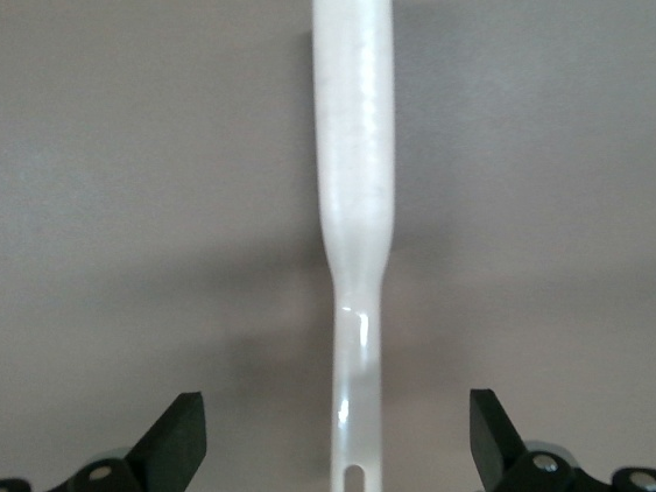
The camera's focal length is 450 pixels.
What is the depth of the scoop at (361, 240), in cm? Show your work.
Real size ≈ 3.2 cm
Edge pixels: (324, 242), (391, 240)
Size in the image = sqrt((391 - 324)^2 + (242 - 240)^2) = 67 px
Depth = focal length * real size / size in the image = 450 * 3.2 / 67 = 21.5 cm
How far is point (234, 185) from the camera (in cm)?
26.9
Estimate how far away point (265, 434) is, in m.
0.29
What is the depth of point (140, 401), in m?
0.29
